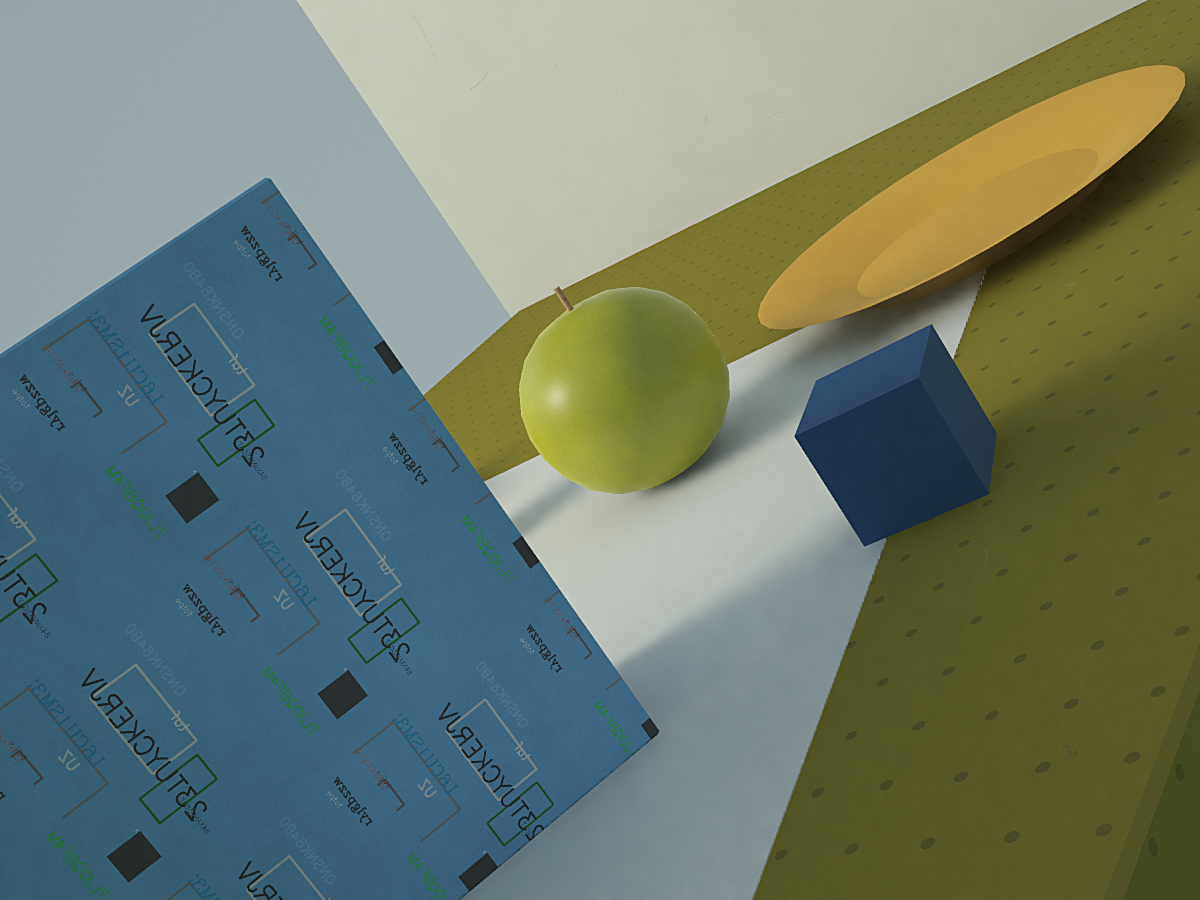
Which of the two, the plate at <973, 201> or the cube at <898, 437>, is further from the camera?
A. the plate B. the cube
Answer: A. the plate
How long would a straight line from the cube at <898, 437> to the point at <313, 552> be?
A. 23 centimetres B. 16 centimetres
Answer: B. 16 centimetres
Camera-to-point at <496, 683> range?
A. 38 centimetres B. 54 centimetres C. 26 centimetres D. 78 centimetres
Answer: A. 38 centimetres
